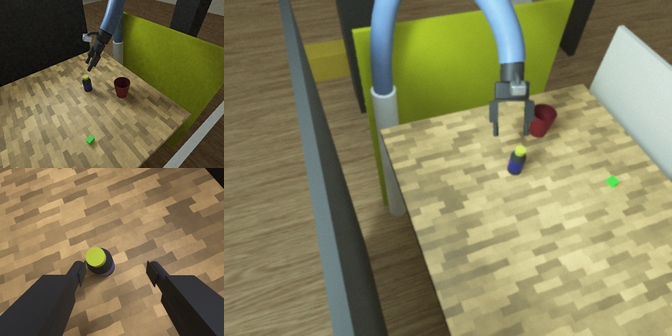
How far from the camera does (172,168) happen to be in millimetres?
332

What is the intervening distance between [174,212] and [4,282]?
1.479 ft

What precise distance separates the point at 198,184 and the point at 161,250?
210mm

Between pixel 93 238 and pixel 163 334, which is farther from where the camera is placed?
pixel 93 238

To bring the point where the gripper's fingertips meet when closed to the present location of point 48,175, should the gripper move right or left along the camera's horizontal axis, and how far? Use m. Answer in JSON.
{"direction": "left", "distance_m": 0.204}

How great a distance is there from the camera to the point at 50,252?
0.29 m

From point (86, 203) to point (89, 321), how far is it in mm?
292

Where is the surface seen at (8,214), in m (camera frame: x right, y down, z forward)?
(-0.299, -0.110, 0.341)

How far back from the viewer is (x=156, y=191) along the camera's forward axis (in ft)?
1.03

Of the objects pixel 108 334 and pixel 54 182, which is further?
pixel 54 182

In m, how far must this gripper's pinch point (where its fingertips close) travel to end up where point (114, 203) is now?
0.23

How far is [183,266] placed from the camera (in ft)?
0.84

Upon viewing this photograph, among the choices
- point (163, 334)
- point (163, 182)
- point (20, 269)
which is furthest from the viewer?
point (163, 182)

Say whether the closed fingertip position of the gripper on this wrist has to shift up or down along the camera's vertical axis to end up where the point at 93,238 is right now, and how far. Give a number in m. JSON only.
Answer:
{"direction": "up", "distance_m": 0.052}

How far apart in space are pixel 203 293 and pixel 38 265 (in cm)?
32.0

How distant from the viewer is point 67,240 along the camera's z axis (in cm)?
29.9

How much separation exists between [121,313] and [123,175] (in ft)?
1.20

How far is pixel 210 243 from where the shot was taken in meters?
0.26

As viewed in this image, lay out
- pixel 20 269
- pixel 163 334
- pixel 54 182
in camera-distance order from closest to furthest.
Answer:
pixel 163 334 < pixel 20 269 < pixel 54 182

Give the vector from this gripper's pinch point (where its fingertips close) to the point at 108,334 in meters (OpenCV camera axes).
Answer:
(-0.013, 0.147, 0.094)

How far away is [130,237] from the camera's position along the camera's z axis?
28.5 centimetres

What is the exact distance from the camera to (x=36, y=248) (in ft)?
0.99

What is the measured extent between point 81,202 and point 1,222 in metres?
0.23

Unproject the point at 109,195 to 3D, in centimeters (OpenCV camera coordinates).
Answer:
(-0.5, -15.8, 32.6)

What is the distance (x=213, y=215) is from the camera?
0.28 meters

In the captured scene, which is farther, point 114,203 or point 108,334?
point 114,203

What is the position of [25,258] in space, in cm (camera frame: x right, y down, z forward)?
(-21.8, 1.7, 29.6)
